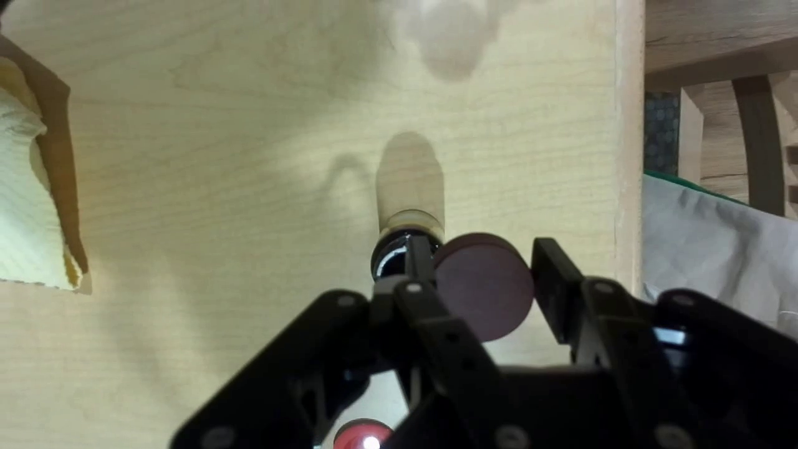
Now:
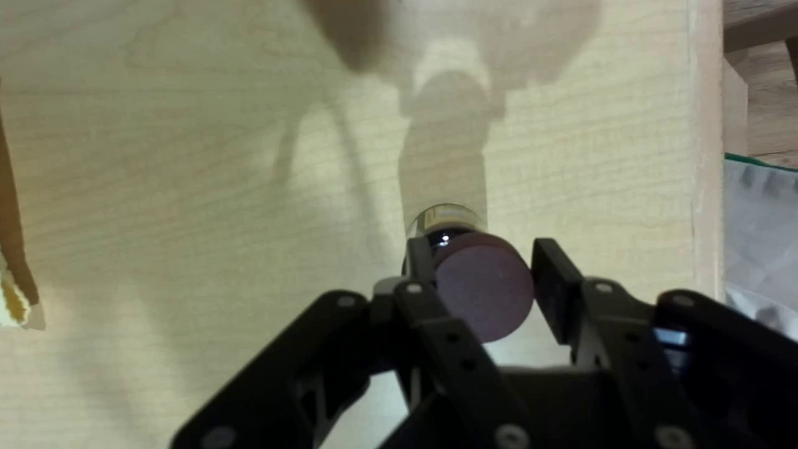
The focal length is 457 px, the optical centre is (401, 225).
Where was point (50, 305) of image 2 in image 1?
[97, 275]
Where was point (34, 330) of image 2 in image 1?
[82, 295]
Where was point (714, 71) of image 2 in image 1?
[635, 117]
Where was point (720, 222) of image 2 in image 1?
[637, 235]
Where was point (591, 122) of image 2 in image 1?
[539, 151]
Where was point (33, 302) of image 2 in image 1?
[85, 271]
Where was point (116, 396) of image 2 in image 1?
[146, 352]
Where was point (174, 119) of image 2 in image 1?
[209, 130]
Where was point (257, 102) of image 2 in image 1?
[276, 121]
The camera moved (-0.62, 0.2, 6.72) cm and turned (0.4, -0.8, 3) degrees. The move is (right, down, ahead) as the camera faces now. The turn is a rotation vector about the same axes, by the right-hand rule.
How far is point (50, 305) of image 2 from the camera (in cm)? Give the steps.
Same point in image 1: (97, 275)
Lens distortion: small
Corrected for the turn = (97, 275) rotated by (-0.4, 0.8, -3) degrees = (109, 293)
Shift in x = 109 - 50 = 59 px
Pixels from centre = 109 - 401 = -292 px
Depth = (focal length * move right - pixels from centre * move ahead) / shift = (457 * (-0.62) - (-292) * 6.72) / 59 = (-283.34 - (-1962.24)) / 59 = 1678.9 / 59 = 28.5 cm
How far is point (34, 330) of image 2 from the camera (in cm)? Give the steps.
Same point in image 1: (82, 295)
Lens distortion: small
Corrected for the turn = (82, 295) rotated by (-0.4, 0.8, -3) degrees = (95, 314)
Shift in x = 95 - 34 = 61 px
Pixels from centre = 95 - 401 = -306 px
Depth = (focal length * move right - pixels from centre * move ahead) / shift = (457 * (-0.62) - (-306) * 6.72) / 61 = (-283.34 - (-2056.32)) / 61 = 1772.98 / 61 = 29.1 cm
